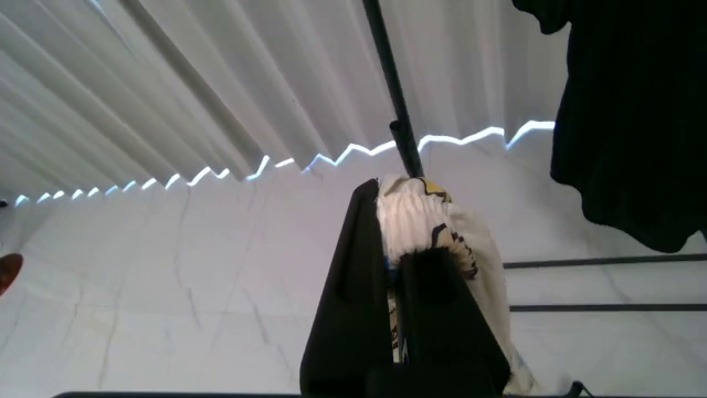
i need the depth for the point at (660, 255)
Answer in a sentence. It's about 3.4 ft away.
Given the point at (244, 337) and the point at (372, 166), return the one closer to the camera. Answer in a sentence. The point at (244, 337) is in front.
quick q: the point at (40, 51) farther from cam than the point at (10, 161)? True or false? False.
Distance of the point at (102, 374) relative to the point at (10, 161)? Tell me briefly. approx 5.2 ft
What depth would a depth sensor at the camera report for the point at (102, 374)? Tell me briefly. About 4.9 ft from the camera.
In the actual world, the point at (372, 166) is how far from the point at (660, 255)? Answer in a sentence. I get 3.5 ft.
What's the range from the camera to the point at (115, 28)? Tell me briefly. About 4.2 ft.
